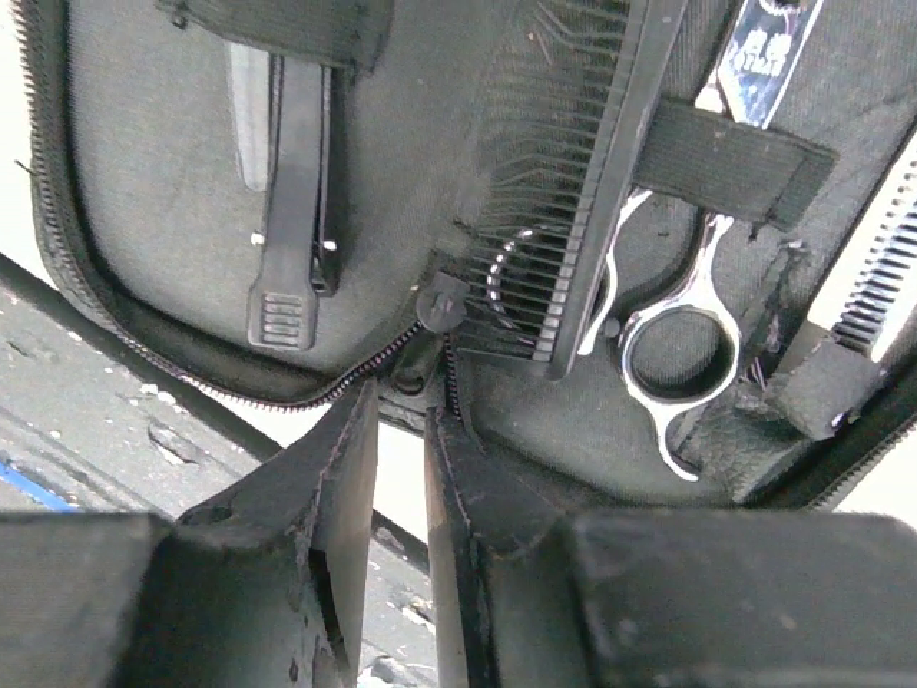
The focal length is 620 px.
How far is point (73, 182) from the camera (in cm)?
13.8
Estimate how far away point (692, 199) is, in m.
0.115
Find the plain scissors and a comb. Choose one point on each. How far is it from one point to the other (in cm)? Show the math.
Plain scissors: pixel (764, 43), depth ≈ 10.3 cm
Comb: pixel (570, 89), depth ≈ 11.6 cm
Offset in the image plane ≈ 2.9 cm
Depth offset = 11.6 - 10.3 = 1.3 cm
Total distance = √(offset in the image plane² + depth offset²) = √(2.9² + 1.3²) = 3.2 cm
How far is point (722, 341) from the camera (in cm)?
12.9
